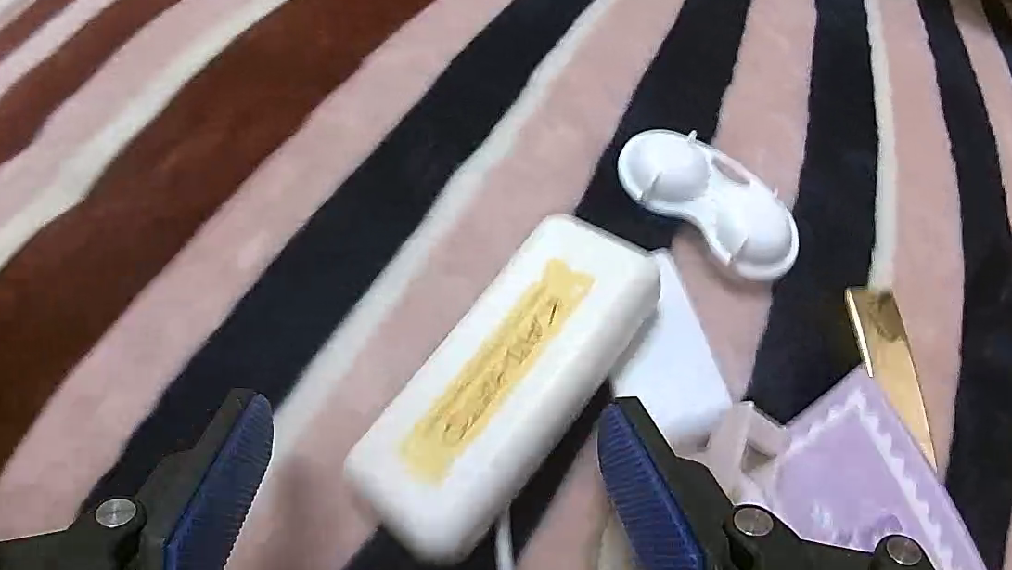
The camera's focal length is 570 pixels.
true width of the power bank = 3.5 cm.
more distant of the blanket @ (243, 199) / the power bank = The blanket.
